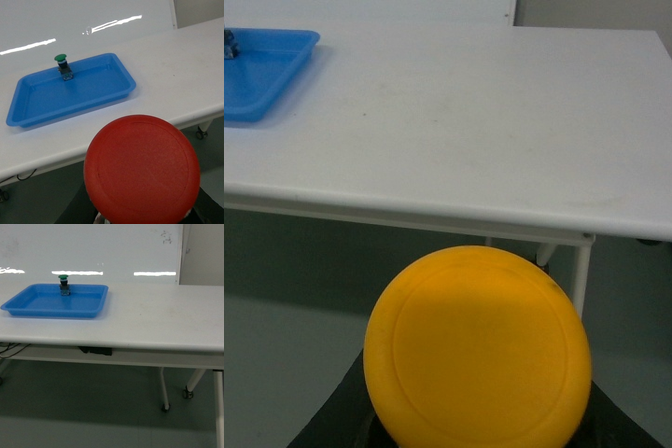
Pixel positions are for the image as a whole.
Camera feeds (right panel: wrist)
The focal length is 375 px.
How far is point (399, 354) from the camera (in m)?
0.065
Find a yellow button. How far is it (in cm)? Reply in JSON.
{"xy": [478, 346], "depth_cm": 6.6}
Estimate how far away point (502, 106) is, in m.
0.524
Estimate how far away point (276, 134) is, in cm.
49.9
